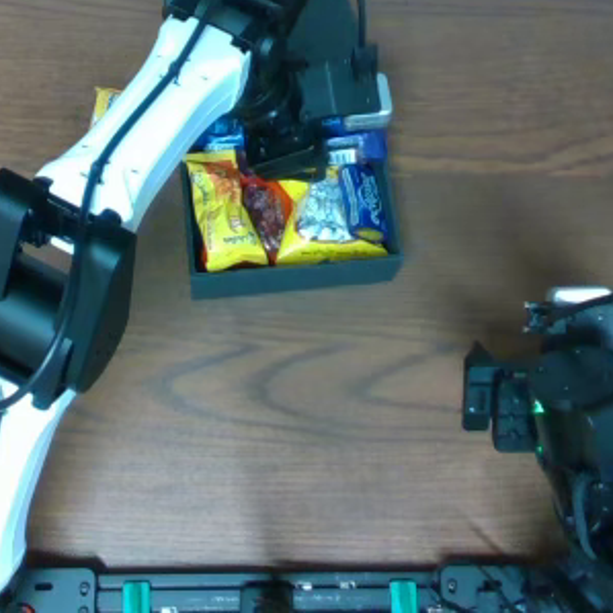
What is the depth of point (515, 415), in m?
0.700
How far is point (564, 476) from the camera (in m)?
0.619
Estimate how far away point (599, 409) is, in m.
0.551
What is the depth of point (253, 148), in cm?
81.8
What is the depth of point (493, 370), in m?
0.708
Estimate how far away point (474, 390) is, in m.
0.717
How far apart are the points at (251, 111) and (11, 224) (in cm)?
29.0
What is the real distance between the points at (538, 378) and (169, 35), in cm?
32.8
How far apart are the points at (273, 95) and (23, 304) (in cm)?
29.5
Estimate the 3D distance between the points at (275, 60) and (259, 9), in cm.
4.9
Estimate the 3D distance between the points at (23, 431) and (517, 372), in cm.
35.9
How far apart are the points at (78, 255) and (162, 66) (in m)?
0.157
